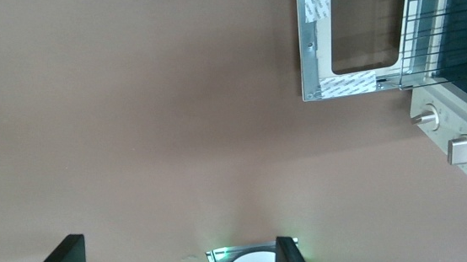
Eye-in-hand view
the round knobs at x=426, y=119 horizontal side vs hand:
Right
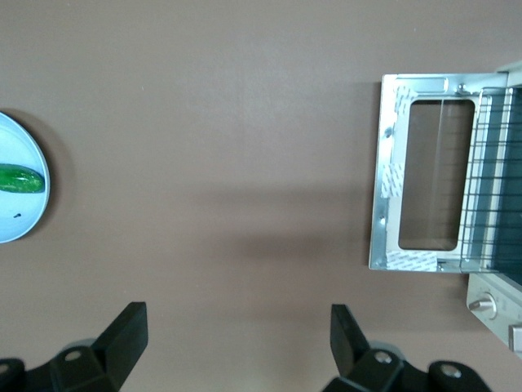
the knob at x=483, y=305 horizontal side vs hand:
Right
